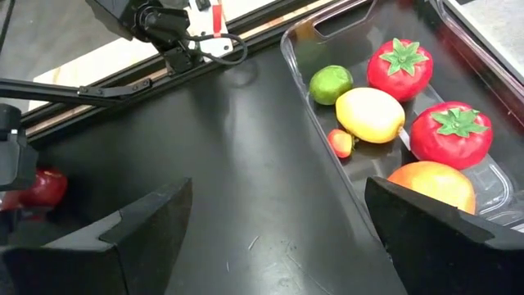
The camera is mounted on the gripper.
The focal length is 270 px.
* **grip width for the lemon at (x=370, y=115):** 2.9 inches
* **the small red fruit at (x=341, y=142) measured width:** 1.3 inches
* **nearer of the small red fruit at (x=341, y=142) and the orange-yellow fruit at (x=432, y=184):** the orange-yellow fruit
